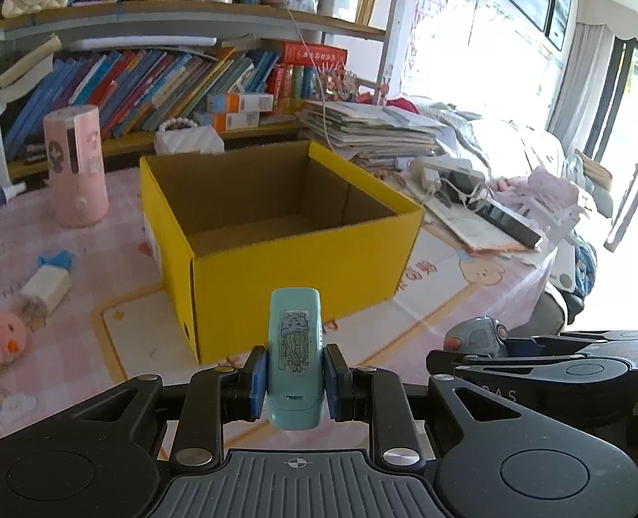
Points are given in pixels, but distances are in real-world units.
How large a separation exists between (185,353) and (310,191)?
0.294 metres

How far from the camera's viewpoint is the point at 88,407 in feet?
0.220

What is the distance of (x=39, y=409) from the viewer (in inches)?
8.00

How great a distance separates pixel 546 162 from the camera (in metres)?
2.174

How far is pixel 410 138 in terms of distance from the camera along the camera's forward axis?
73.2 cm

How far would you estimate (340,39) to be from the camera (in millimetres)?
999

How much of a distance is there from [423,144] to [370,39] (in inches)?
14.58

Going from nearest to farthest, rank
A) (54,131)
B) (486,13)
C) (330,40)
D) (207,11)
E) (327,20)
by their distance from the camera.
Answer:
(54,131) → (207,11) → (327,20) → (330,40) → (486,13)

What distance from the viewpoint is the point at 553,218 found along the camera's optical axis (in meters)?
0.877

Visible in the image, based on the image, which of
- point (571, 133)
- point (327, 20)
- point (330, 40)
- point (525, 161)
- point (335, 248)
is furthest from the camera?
point (571, 133)

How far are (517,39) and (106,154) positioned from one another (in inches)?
92.01

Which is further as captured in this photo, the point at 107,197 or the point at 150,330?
the point at 107,197

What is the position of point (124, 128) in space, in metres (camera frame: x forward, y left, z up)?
(0.617, 0.399, 0.274)

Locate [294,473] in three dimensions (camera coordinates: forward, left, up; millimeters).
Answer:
(55, 4, -38)

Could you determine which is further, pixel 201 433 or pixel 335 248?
pixel 335 248

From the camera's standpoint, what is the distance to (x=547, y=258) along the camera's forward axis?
59.5 cm

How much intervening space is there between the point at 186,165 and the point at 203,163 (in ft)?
0.068

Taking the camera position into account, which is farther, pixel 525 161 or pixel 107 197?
pixel 525 161

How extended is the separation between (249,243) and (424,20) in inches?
53.11

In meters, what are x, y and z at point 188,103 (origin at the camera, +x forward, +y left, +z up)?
(0.677, 0.278, 0.339)

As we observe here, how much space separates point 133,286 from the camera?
345mm

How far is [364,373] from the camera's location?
0.100 meters

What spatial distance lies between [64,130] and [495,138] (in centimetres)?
180.9
